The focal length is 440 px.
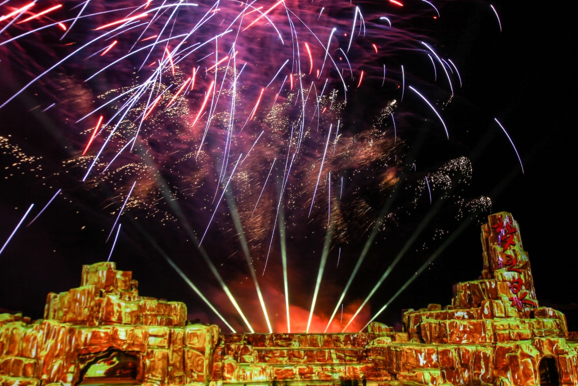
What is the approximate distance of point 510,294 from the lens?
3861cm

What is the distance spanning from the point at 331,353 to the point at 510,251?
18.9 metres

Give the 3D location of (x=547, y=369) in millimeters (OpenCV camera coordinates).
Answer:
(21030, 13964, 35790)

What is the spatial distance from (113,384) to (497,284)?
32280 millimetres

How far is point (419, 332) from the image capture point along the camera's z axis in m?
42.2

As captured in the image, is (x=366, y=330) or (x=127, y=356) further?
(x=366, y=330)

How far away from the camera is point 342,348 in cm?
4119

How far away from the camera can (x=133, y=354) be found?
3391 centimetres

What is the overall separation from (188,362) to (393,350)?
55.7 feet

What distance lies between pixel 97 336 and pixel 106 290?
5.06 meters

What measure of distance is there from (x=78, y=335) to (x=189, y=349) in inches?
301

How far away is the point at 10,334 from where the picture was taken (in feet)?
103

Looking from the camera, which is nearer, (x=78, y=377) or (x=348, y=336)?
(x=78, y=377)

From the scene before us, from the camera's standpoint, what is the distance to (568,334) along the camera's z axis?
125 ft

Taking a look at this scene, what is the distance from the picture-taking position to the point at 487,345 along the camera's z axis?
34.1 m

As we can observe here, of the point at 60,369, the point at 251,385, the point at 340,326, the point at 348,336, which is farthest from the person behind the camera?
the point at 340,326

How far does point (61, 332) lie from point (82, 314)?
440 cm

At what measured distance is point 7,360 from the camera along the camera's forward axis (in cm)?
3073

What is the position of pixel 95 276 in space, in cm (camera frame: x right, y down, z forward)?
(-1515, 630, 3659)

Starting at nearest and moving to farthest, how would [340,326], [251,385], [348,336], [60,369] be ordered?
[60,369]
[251,385]
[348,336]
[340,326]

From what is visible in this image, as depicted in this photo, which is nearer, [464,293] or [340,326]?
[464,293]

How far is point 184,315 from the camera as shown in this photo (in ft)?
136

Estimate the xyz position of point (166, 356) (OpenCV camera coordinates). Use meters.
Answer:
(-8.60, 11.44, 33.44)
